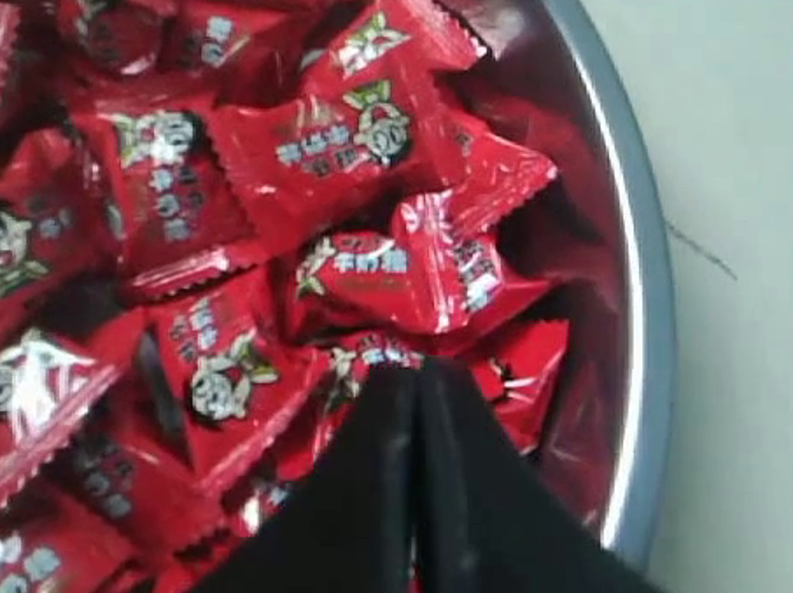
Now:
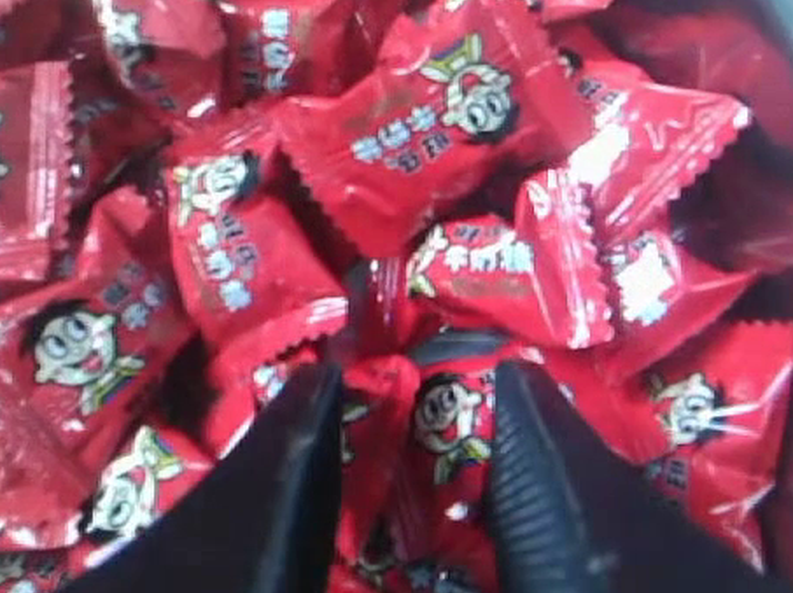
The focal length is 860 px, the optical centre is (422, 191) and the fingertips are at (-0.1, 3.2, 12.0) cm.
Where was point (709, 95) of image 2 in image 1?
[531, 152]
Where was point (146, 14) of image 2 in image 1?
out of view
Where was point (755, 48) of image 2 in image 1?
[568, 125]
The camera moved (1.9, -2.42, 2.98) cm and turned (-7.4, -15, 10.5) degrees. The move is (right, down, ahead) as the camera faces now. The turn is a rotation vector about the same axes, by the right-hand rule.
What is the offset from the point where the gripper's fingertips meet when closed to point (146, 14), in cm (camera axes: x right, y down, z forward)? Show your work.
In image 1: out of view, so can't triangulate
Depth by eye ≈ 12.8 cm
Right of the camera = (x − centre x) × depth / focal length = (146 − 422) × 12.8 / 860 = -4.1 cm
Down from the camera = (y − centre y) × depth / focal length = (14 − 191) × 12.8 / 860 = -2.6 cm
Offset = (right, down, depth) − fingertips = (-4.1, -2.6, 12.8) − (-0.1, 3.2, 12.0) = (-4.0, -5.8, 0.8) cm
Between the fingers? no
